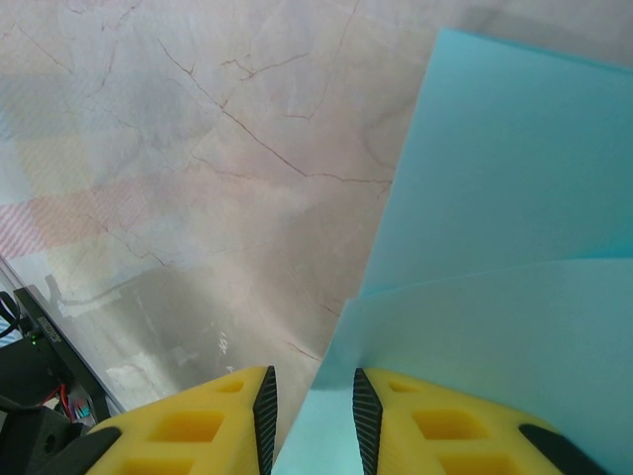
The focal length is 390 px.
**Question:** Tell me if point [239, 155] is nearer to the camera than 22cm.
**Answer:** Yep.

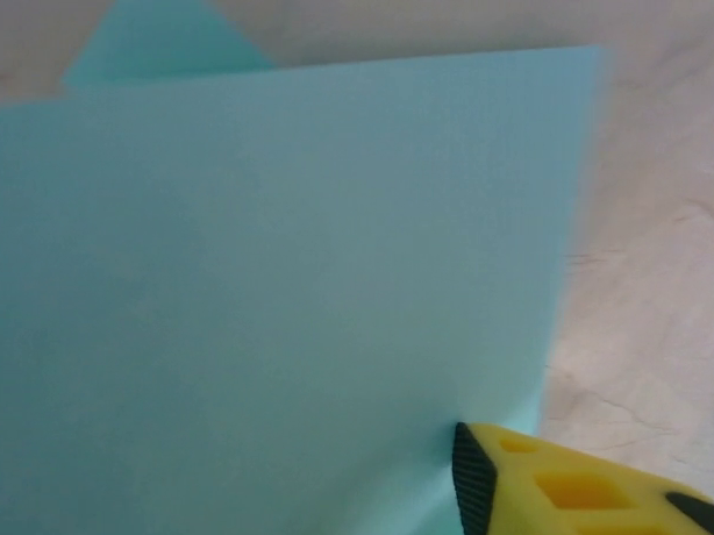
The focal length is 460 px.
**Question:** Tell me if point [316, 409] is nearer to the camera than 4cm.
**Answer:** Nope.

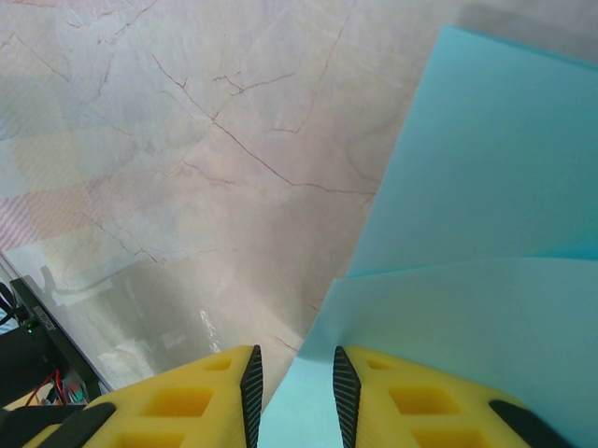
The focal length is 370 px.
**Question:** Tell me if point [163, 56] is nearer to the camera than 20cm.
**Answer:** Yep.

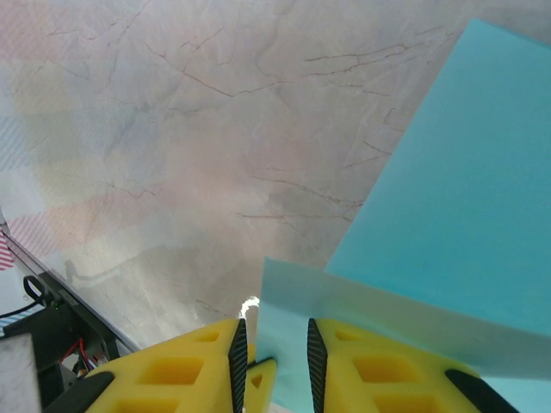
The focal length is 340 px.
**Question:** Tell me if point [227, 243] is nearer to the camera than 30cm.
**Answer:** Yep.

